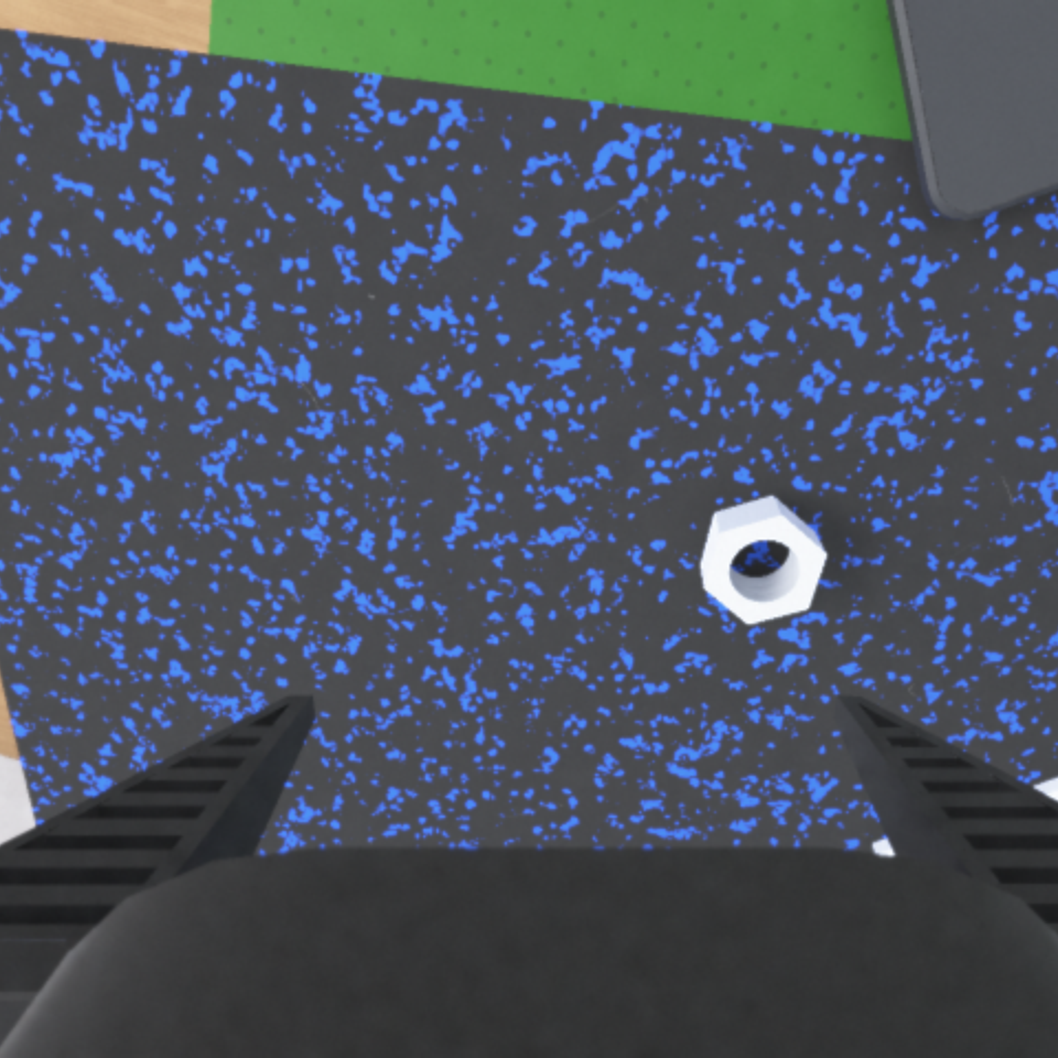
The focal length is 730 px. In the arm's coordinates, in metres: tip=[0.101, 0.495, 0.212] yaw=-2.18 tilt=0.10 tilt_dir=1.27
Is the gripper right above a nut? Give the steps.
Nut: pixel (776, 585)
Where the gripper would land: (612, 474)
Error right in the picture: about 0.053 m
Error up in the picture: about -0.032 m
Picture right, in the arm's axes = (cos(yaw), sin(yaw)) = (cos(-2.18), sin(-2.18)) = (-0.572, -0.820)
Picture up, in the arm's axes = (-sin(yaw), cos(yaw)) = (0.820, -0.572)
Move = error right * picture right + error up * picture up = 0.053 * (-0.572, -0.820) + (-0.032) * (0.820, -0.572) = (-0.057, -0.025) m
Goal = tip + move = (0.101, 0.495) + (-0.057, -0.025) = (0.044, 0.470) m
Distance to move = sqrt((-0.057)^2 + (-0.025)^2) = 0.062 m
Lined up (within 0.02 m)? 0.062 >= 0.02, so no
